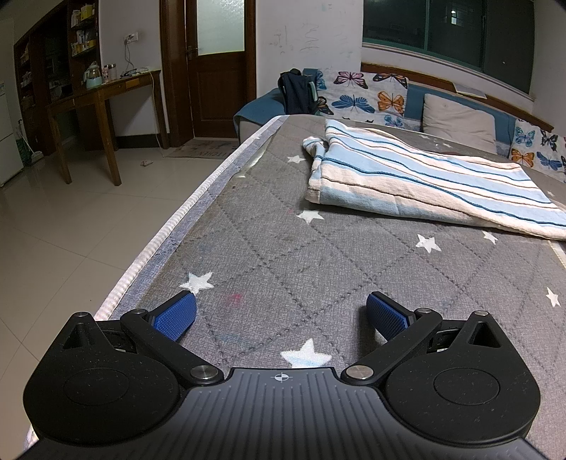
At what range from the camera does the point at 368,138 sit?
352 millimetres

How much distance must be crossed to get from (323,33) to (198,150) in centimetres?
146.8

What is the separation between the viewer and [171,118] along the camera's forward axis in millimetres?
2169

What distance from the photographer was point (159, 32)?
163.7 cm

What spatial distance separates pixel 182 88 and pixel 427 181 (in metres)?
2.529

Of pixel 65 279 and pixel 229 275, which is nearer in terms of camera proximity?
pixel 229 275

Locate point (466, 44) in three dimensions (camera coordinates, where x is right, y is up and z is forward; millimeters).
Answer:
(1848, 1902, 1635)

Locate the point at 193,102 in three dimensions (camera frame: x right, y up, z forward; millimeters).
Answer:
(-882, 1291, 2272)

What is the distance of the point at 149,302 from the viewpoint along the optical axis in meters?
0.160

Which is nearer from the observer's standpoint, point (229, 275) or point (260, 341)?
point (260, 341)

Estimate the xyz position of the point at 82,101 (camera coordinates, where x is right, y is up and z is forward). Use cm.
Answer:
(-150.7, 98.8, 136.1)

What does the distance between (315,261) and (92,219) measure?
1802mm

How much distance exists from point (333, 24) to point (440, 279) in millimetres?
2034

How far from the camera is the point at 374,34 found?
1868mm

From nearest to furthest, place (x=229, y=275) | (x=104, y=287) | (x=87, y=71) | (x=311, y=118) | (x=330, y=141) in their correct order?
(x=229, y=275)
(x=330, y=141)
(x=311, y=118)
(x=104, y=287)
(x=87, y=71)

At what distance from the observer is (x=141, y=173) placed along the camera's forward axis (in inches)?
75.03

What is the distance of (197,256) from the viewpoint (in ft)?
0.636

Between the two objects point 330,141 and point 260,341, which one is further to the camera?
point 330,141

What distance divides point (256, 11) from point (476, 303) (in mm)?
2215

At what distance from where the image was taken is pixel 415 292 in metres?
0.171

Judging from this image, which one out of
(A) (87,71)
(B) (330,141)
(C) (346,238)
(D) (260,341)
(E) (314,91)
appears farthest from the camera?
(A) (87,71)

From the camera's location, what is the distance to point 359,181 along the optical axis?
0.237 meters

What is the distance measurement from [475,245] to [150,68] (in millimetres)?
2666
